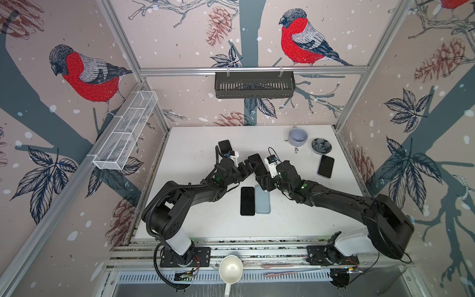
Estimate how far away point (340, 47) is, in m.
0.91
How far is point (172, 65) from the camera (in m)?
0.96
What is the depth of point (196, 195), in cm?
55.1
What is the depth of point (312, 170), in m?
1.02
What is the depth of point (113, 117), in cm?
78.6
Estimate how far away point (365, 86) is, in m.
1.02
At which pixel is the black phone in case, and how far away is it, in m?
(248, 203), 0.886 m
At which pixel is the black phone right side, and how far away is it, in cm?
(326, 163), 107.5 cm
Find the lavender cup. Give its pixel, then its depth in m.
(297, 137), 1.153 m
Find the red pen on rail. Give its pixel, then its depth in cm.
(271, 274), 68.7 cm
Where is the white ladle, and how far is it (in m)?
(231, 267), 0.713 m
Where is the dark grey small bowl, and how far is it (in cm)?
(319, 145), 111.4 cm
